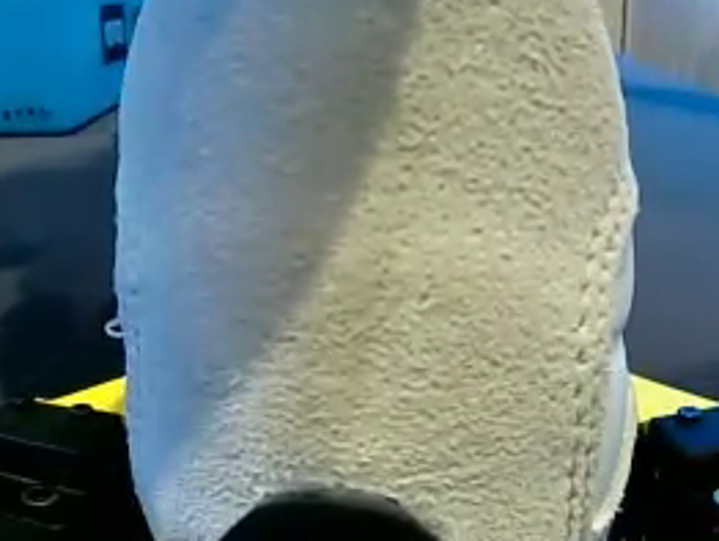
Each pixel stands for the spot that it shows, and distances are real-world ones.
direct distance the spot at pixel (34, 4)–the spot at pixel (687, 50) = 232 centimetres
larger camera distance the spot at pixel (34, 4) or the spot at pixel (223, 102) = the spot at pixel (34, 4)
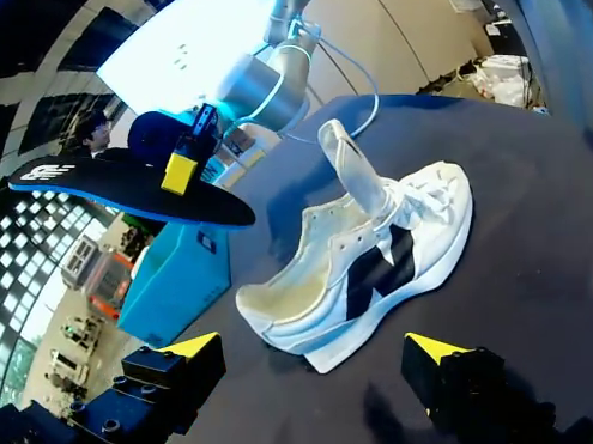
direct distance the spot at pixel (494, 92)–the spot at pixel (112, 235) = 835 centimetres
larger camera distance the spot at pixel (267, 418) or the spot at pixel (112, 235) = the spot at pixel (112, 235)
